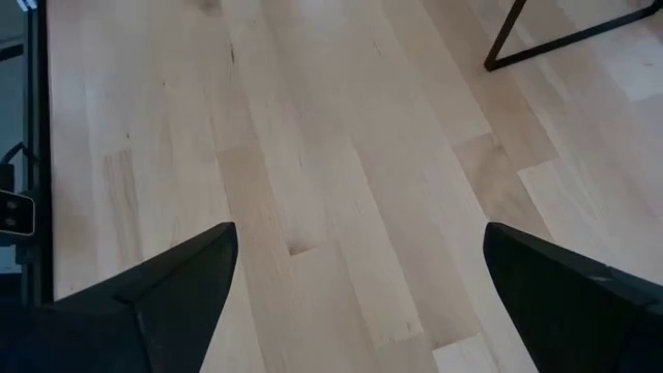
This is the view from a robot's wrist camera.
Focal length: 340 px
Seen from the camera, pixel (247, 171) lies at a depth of 0.355 m.
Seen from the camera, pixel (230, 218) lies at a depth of 0.340 m.
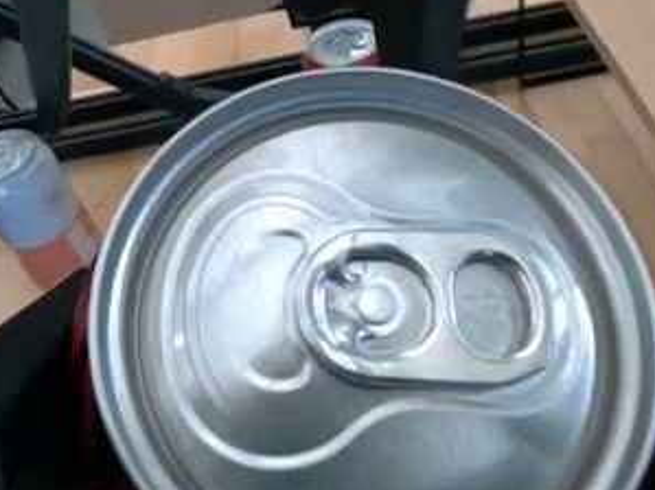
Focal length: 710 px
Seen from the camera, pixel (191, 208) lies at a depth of 0.077 m.
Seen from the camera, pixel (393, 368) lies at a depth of 0.071 m.
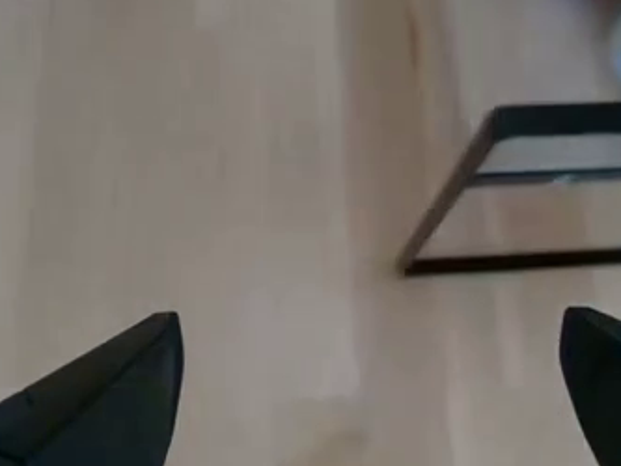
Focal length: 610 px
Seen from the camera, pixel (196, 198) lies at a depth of 0.360 m.
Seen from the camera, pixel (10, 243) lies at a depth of 0.347 m.
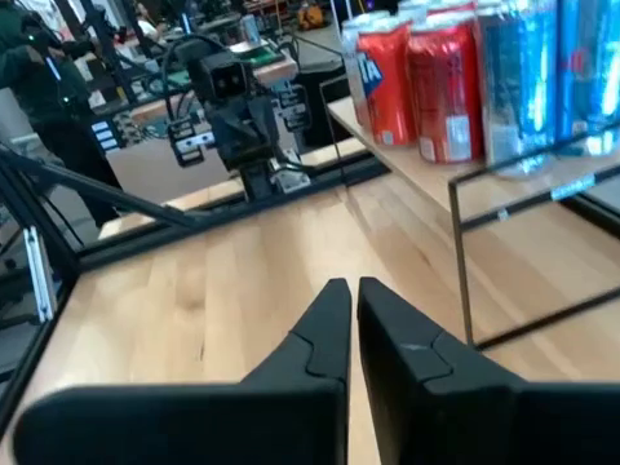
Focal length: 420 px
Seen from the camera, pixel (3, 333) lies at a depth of 2.274 m.
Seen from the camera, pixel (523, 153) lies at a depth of 0.312 m.
